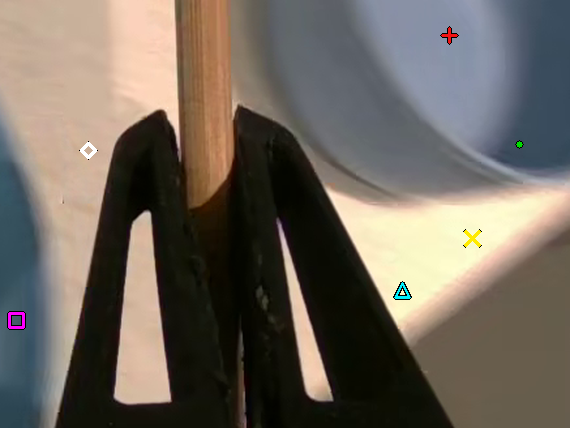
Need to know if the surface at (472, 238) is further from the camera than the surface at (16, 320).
yep
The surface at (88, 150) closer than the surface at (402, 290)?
yep
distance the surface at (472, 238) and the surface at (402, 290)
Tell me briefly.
roughly 3.8 centimetres
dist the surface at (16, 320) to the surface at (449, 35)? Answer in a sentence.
The distance is about 18.5 centimetres.
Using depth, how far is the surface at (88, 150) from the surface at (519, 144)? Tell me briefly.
approx 13.8 centimetres
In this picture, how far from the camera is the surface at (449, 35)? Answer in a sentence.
It's roughly 30.6 centimetres from the lens.
